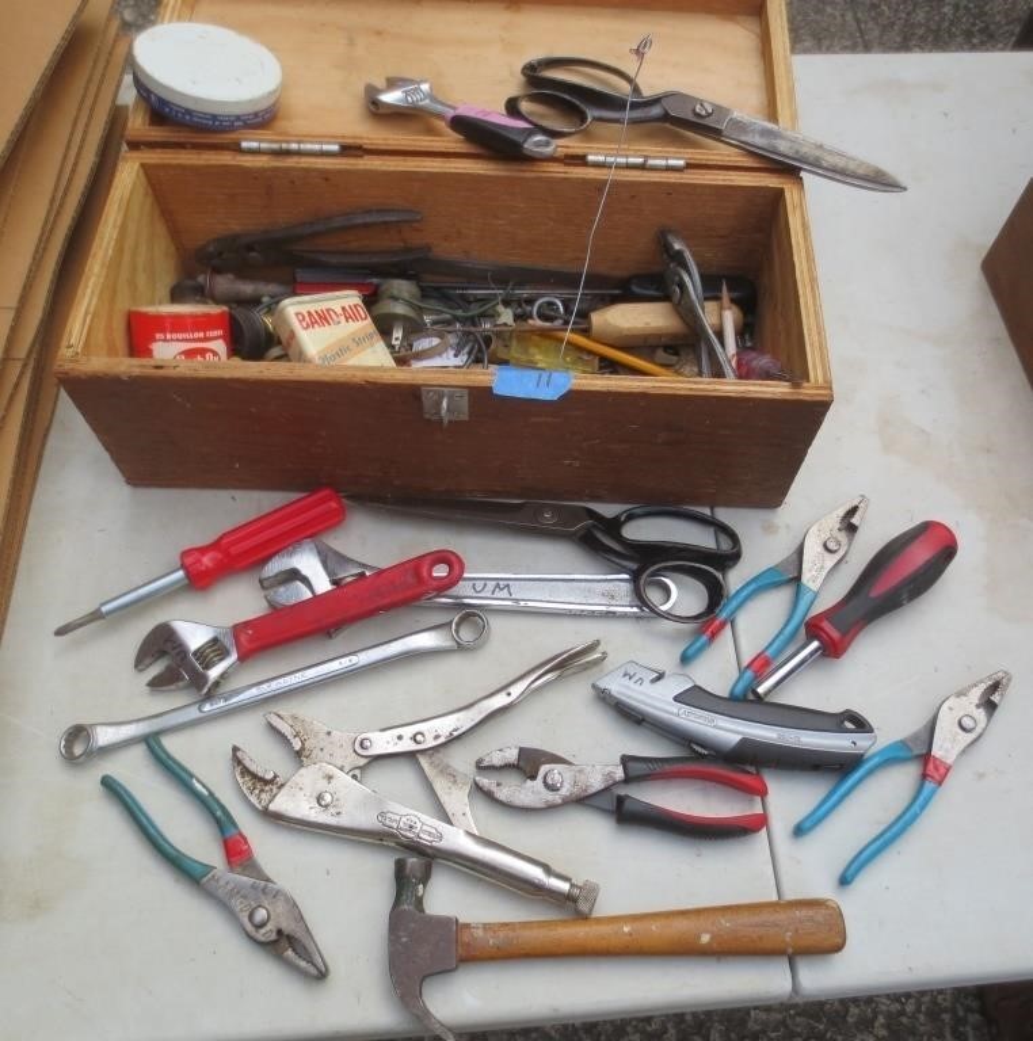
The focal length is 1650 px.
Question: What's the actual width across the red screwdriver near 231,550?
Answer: ~2.6 centimetres

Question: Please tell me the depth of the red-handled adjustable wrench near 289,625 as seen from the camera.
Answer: ~105.2 centimetres

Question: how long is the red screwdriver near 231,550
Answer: ~20.9 centimetres

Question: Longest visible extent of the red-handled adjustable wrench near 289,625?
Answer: ~21.9 centimetres

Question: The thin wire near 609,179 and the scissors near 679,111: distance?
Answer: ~7.2 centimetres

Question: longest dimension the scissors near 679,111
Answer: ~28.1 centimetres

